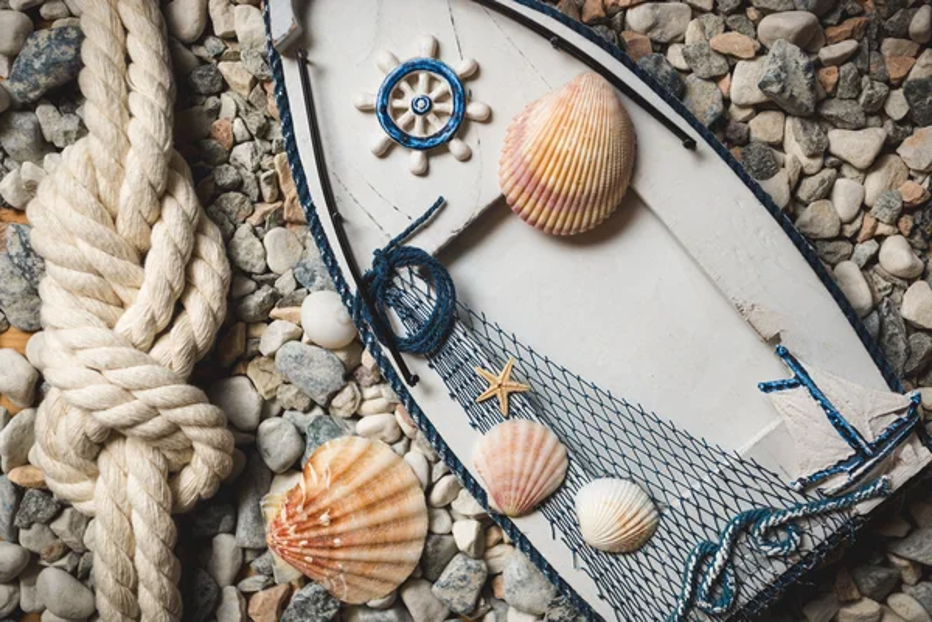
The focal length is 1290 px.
The distance between the lens and the blue rope knot located at (392, 291) is 519mm.
The direct distance between the blue rope knot located at (392, 291) and the small white clam shell located at (615, 515) works out to 125mm.
The distance from the camera to the small white clam shell located at (615, 515) is 503mm.
From the viewpoint of this photo, pixel (459, 165) is 521mm away.
The camera is separated from the orange scallop shell located at (353, 520) by 525mm.
